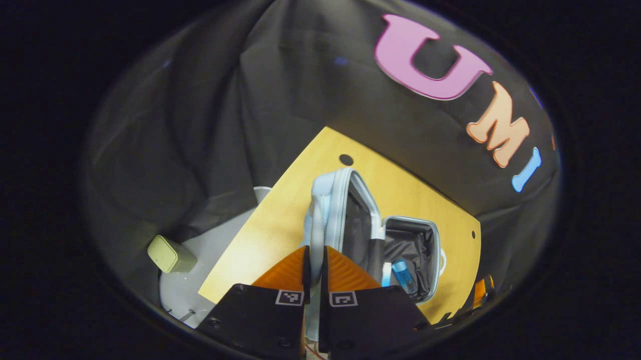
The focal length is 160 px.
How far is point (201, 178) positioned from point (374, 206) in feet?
2.340

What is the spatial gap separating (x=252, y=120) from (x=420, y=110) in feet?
2.163

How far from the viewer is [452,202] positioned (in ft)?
2.008

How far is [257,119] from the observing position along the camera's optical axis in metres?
0.610

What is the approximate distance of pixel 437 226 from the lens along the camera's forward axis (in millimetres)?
496

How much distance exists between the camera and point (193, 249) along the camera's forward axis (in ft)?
2.282

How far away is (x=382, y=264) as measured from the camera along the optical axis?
0.295m

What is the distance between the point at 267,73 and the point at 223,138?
0.348 meters

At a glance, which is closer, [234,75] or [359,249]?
[359,249]

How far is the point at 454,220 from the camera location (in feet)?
1.789

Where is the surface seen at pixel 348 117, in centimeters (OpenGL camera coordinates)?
(10.2, 27.5, -53.5)

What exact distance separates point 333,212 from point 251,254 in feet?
0.782

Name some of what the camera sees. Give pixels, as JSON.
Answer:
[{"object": "lid handle", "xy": [315, 235]}]

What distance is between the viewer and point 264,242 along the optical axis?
12.40 inches

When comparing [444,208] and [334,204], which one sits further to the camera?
[444,208]

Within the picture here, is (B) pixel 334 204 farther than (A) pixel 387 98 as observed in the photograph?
No

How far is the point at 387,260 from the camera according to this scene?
1.175ft

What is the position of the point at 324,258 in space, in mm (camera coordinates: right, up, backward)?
(3, -68, -116)
